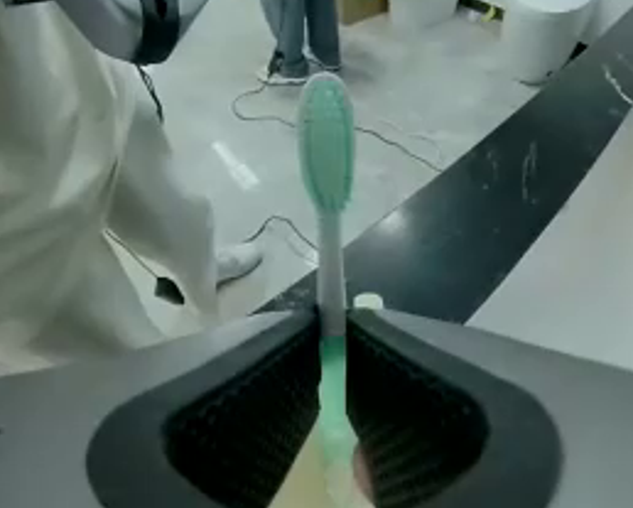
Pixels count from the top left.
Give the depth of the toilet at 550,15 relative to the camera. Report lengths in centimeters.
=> 125.0 cm
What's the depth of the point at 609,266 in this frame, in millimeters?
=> 247 mm
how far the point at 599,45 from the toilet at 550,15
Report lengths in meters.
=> 1.340 m
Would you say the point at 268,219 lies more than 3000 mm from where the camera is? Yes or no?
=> no
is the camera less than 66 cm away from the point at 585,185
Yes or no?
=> yes
